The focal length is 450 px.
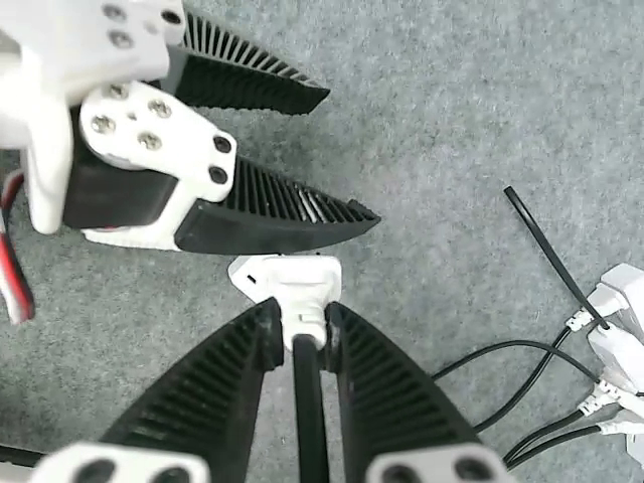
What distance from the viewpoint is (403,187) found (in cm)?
28.3

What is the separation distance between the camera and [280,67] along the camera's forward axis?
0.159 metres

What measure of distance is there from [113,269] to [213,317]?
0.062m

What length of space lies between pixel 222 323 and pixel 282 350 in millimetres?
162

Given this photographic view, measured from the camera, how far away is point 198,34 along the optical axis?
0.142m

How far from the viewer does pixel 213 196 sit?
0.119m

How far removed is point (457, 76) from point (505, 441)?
0.262 metres

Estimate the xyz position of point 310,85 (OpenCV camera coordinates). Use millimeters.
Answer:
(-8, -57, 165)

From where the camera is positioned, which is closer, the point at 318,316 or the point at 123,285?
the point at 318,316

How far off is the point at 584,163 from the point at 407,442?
0.965ft

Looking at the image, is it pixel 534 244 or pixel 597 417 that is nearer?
pixel 534 244

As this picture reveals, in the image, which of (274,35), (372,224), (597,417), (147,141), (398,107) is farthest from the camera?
(597,417)

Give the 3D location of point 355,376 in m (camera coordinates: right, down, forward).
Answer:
(0.005, 0.030, 0.100)

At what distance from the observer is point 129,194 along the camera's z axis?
11.7cm

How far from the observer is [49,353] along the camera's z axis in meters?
0.253

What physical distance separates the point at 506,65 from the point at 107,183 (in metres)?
0.258

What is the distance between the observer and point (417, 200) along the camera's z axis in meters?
0.287

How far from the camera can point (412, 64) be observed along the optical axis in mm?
271

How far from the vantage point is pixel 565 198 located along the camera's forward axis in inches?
12.33

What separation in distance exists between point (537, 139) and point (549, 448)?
234 mm

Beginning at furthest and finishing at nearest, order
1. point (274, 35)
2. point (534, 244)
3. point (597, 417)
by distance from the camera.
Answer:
point (597, 417) > point (534, 244) > point (274, 35)

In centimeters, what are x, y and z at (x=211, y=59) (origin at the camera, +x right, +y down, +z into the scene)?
(-3.7, -5.6, 14.1)

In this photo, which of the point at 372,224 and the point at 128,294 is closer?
the point at 372,224
